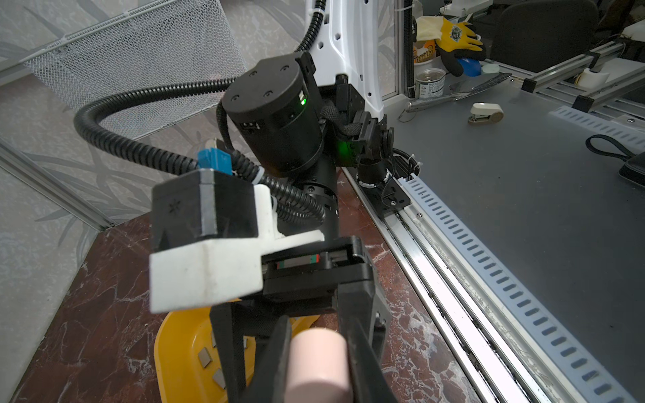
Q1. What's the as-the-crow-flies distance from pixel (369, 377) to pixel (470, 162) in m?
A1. 0.523 m.

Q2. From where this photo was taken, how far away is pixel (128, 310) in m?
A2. 0.452 m.

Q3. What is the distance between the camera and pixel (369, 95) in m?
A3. 0.352 m.

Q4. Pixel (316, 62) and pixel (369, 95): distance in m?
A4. 0.144 m.

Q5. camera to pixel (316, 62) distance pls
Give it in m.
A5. 0.233 m.

